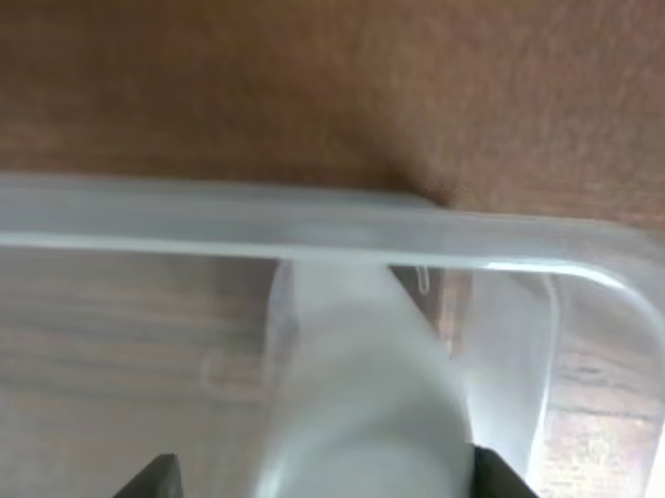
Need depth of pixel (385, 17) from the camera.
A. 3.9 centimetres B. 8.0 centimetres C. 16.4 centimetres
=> C
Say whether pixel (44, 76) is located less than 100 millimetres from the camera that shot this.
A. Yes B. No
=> B
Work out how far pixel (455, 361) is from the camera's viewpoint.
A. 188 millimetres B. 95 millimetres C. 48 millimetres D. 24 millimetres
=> A
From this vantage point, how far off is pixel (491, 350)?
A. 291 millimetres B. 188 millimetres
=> B
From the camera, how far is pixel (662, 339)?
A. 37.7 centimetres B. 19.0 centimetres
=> B
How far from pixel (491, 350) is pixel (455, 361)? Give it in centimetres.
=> 1.2 centimetres
